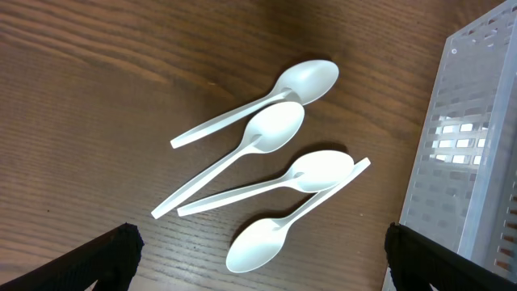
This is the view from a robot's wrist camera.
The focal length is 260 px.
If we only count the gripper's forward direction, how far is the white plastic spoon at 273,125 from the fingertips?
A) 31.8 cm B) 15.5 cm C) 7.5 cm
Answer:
B)
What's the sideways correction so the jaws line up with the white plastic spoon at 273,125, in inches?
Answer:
0.5 in to the right
